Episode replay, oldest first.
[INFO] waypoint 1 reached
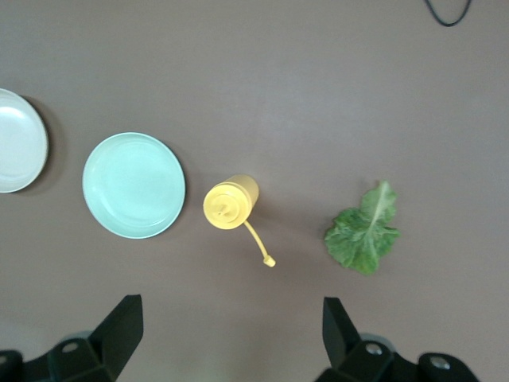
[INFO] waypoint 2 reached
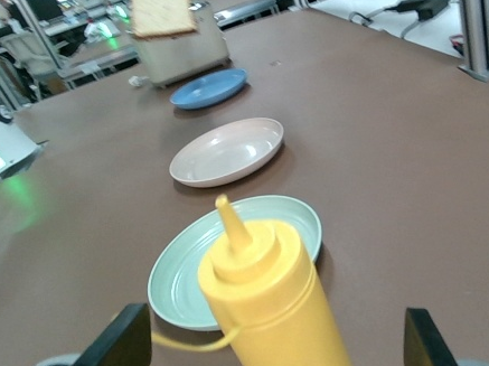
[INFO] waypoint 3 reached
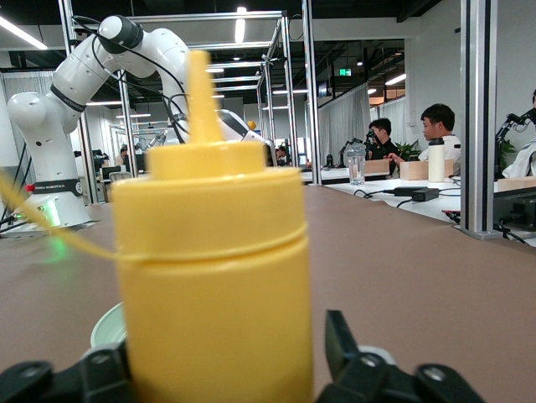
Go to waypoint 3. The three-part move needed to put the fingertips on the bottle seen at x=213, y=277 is 0.4 cm left, 5.1 cm up and 7.9 cm back.
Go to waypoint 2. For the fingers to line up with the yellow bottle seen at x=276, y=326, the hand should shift 0.6 cm left.
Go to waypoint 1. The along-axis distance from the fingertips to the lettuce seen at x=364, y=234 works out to 37.4 cm.
